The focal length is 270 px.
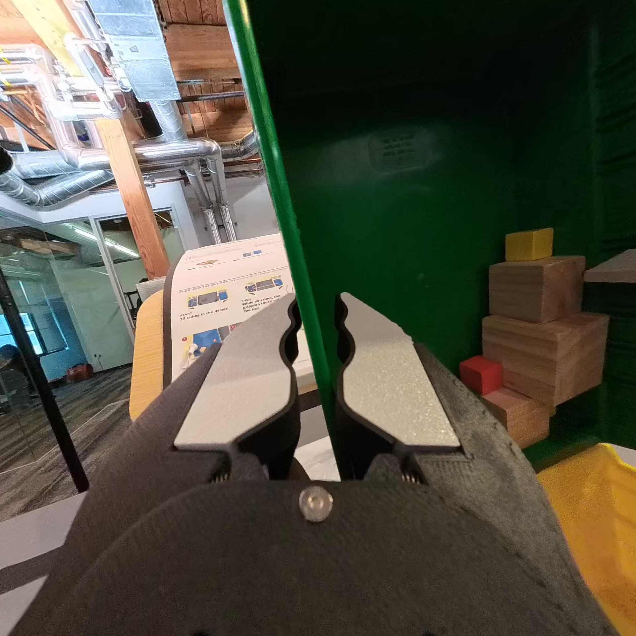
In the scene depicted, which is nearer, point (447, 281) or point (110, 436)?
point (447, 281)

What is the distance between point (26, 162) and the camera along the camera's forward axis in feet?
8.40

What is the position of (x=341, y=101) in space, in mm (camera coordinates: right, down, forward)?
(14, -132, 163)

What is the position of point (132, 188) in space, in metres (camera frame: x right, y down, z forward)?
(-1.608, -1.123, 2.316)

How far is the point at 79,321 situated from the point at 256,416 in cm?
653.1

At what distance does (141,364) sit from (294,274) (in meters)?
0.34

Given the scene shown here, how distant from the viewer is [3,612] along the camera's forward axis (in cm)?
30.2

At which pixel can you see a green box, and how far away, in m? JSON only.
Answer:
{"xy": [413, 172], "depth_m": 0.177}

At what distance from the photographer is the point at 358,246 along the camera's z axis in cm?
17.3

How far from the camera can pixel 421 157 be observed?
17.8 centimetres

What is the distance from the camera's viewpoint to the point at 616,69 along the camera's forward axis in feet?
0.47

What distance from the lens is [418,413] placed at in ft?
0.23

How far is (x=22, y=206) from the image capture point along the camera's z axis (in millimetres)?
2935

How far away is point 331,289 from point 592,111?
0.604 feet

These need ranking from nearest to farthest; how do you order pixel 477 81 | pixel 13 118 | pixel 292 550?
1. pixel 292 550
2. pixel 477 81
3. pixel 13 118

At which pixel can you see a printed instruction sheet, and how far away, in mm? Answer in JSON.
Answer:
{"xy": [234, 292], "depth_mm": 415}

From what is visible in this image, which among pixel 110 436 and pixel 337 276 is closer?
pixel 337 276

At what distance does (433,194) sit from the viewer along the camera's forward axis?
0.18 meters

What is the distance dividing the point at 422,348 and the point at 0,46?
137.64 inches
